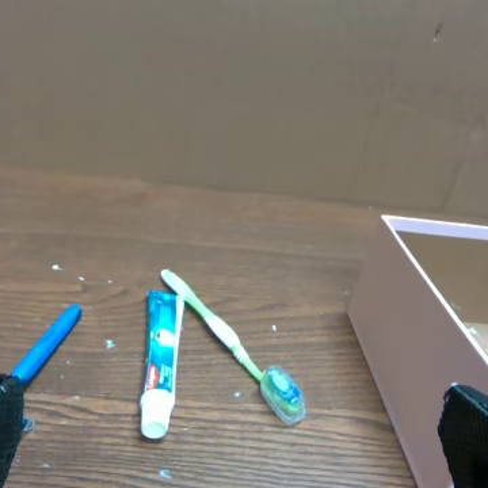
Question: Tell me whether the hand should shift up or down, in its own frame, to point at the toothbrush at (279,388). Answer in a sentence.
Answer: It's down.

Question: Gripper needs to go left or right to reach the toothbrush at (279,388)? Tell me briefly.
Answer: Hmm, right.

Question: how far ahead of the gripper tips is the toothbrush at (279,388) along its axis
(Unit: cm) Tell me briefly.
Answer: Close to 15.5 centimeters.

